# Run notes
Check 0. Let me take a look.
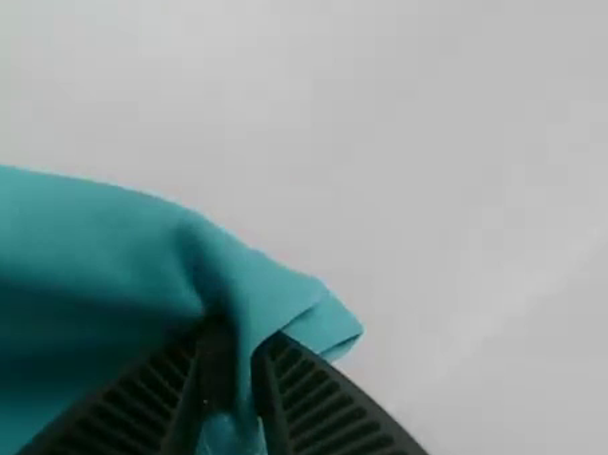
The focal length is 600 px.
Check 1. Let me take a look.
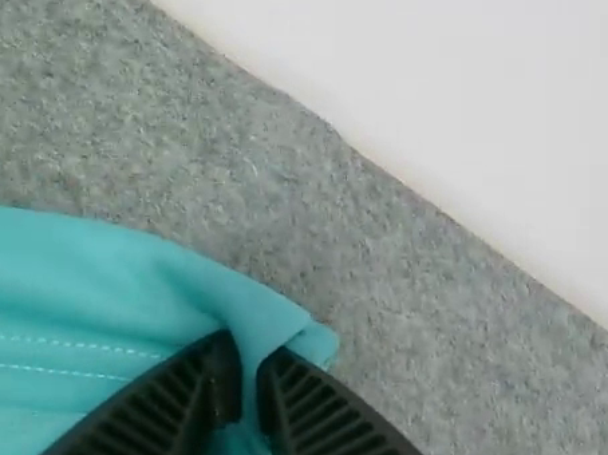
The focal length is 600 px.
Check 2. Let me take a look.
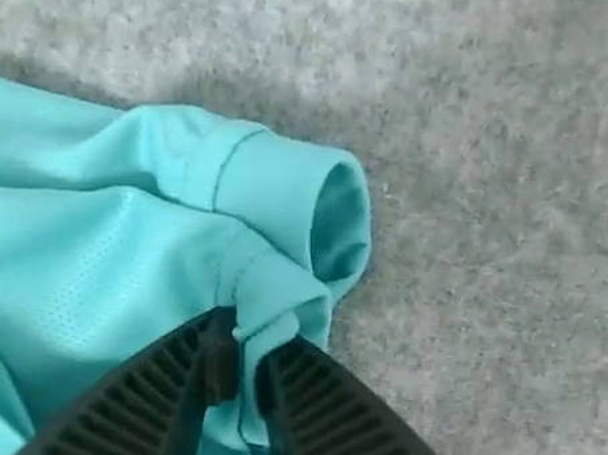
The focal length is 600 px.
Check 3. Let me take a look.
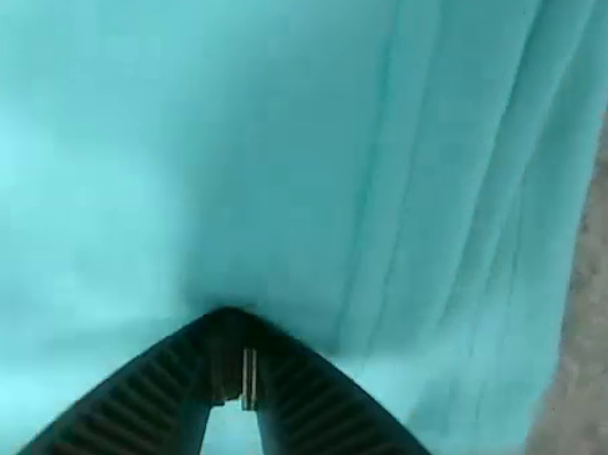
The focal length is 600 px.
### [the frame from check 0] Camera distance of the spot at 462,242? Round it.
About 63cm

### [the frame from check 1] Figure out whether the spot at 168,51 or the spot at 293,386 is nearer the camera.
The spot at 293,386

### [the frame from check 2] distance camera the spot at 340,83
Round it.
About 14cm

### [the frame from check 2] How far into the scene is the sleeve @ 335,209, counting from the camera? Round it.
About 13cm

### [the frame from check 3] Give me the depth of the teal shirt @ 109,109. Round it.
About 11cm

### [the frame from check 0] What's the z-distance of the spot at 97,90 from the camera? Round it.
About 56cm

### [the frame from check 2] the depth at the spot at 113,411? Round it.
About 9cm

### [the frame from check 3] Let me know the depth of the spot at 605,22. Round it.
About 11cm

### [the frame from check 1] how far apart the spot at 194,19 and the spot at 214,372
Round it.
About 19cm

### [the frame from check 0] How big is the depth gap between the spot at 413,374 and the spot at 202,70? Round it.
About 15cm

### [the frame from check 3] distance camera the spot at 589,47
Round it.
About 11cm

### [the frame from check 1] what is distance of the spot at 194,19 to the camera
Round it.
About 26cm

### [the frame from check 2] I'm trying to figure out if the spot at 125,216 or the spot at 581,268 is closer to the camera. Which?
The spot at 125,216

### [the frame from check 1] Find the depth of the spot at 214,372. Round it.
About 12cm

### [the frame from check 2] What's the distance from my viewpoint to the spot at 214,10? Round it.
About 13cm

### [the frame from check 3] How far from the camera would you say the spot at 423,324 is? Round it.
About 13cm

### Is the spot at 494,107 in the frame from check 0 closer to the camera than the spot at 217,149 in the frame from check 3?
No

